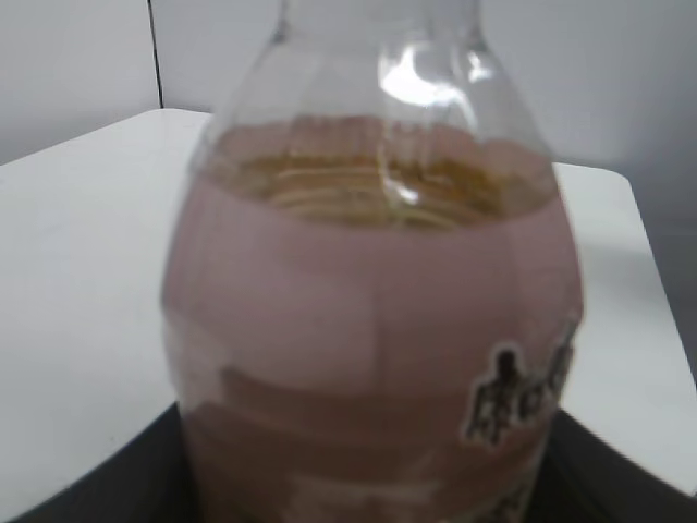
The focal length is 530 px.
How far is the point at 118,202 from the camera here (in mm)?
437

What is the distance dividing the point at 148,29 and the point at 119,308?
0.509 metres

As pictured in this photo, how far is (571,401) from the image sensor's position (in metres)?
0.262

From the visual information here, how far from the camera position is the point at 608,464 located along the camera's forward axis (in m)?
0.079

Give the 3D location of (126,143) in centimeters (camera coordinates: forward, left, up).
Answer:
(56.4, 23.2, 10.5)

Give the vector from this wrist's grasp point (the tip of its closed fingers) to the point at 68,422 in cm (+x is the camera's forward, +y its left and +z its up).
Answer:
(11.7, 12.5, -4.3)

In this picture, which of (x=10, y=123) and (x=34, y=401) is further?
(x=10, y=123)

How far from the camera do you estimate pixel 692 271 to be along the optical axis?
0.553m

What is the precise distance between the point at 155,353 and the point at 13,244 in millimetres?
164

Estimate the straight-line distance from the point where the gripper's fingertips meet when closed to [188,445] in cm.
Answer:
4.4

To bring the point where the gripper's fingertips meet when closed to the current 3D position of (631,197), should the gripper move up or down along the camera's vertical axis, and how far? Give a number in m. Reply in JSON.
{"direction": "up", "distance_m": 0.077}

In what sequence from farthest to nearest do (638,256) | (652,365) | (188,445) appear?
1. (638,256)
2. (652,365)
3. (188,445)

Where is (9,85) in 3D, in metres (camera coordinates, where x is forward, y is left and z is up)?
(0.557, 0.350, 0.163)

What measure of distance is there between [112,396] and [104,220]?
7.62 inches

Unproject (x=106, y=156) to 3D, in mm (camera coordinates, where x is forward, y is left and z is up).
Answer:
(526, 236, 85)

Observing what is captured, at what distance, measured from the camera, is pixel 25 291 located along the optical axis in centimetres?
32.0

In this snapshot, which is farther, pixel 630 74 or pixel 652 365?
pixel 630 74

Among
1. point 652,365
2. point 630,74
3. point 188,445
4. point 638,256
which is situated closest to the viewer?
point 188,445

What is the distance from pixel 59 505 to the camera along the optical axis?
7.0cm

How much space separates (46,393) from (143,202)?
8.53 inches

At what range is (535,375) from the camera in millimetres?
302

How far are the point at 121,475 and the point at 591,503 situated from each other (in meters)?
0.064

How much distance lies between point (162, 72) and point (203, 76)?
6.2 centimetres

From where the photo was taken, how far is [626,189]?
505 millimetres

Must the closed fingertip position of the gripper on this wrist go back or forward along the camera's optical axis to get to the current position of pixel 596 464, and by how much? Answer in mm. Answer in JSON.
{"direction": "back", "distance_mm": 41}

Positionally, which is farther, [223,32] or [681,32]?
[223,32]

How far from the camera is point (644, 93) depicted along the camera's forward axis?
500mm
